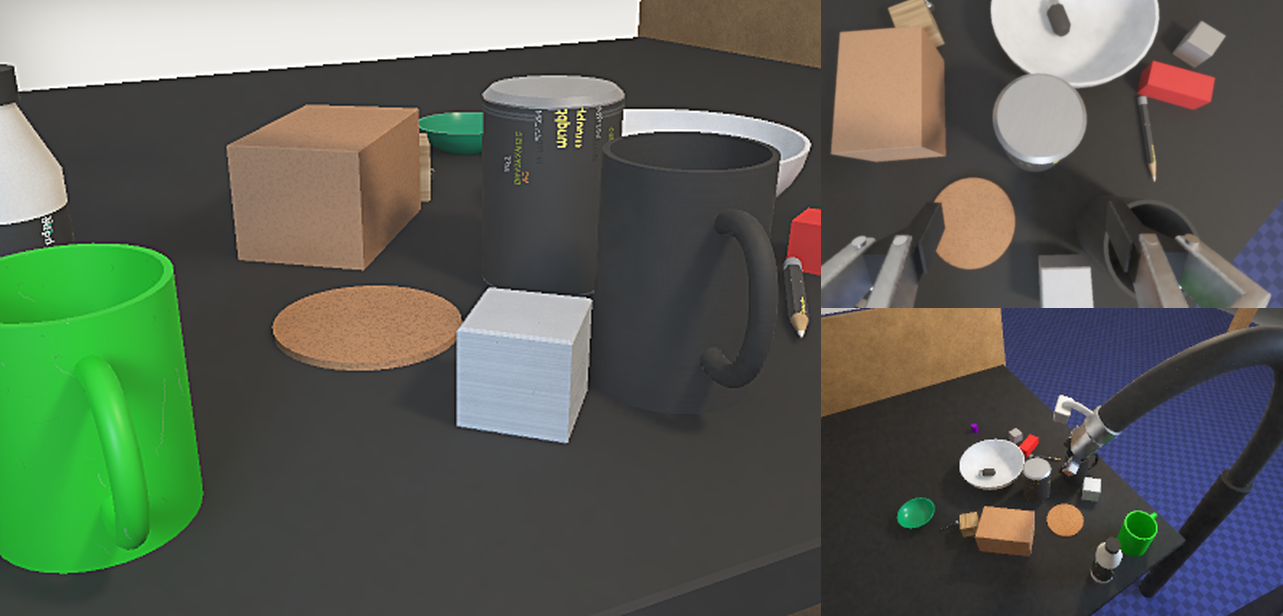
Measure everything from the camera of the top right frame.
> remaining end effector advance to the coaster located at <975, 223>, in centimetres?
Roughly 13 cm ahead of the tips.
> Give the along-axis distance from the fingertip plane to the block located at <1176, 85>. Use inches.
Around 7 in to go.
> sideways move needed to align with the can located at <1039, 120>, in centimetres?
Approximately 1 cm to the right.
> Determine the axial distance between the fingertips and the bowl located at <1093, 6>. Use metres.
Close to 0.27 m.
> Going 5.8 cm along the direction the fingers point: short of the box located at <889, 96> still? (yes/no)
yes
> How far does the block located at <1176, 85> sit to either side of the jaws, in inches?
Maybe 7 in to the right.
